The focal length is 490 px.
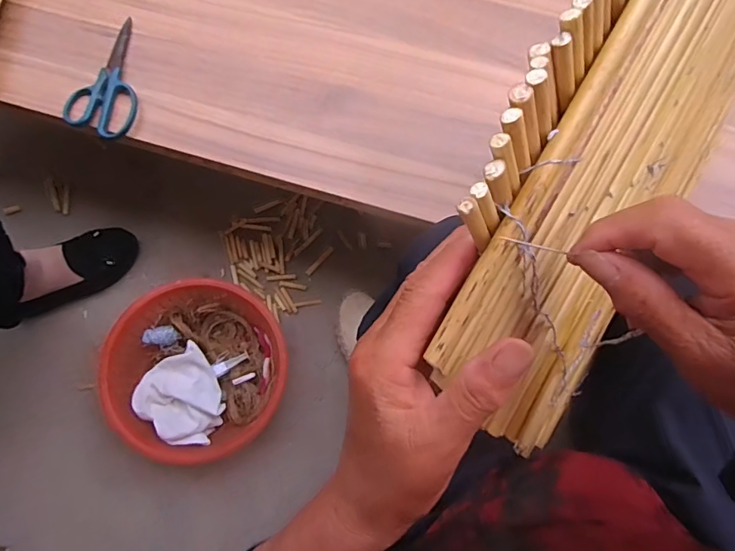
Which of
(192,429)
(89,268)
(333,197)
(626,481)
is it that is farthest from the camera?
(89,268)

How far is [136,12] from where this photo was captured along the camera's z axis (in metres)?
0.673

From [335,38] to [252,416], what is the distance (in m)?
0.566

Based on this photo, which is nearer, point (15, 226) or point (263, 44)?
point (263, 44)

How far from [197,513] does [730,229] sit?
82.6 cm

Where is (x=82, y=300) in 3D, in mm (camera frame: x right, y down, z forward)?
(-480, 41, 836)

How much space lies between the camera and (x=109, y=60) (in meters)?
0.654

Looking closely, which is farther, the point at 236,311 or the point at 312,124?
the point at 236,311

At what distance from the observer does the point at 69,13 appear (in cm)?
67.2

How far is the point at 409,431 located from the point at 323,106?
529mm

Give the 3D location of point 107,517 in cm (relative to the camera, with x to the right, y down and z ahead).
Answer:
(-40.6, 37.8, 77.3)

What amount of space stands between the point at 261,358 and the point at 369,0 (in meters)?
0.559

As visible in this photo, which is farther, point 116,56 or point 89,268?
point 89,268

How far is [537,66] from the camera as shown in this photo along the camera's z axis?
0.615 ft

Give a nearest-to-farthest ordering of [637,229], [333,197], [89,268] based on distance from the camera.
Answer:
[637,229]
[333,197]
[89,268]

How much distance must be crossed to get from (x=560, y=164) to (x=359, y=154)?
441 millimetres

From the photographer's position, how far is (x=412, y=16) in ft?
2.178

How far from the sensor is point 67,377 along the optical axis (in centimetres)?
83.0

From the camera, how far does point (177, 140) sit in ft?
2.061

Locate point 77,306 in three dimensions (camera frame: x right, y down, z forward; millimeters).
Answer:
(-488, 51, 835)

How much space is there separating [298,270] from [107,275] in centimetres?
32.1

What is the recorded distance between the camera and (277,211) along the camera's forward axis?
2.910ft

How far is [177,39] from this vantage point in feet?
2.169
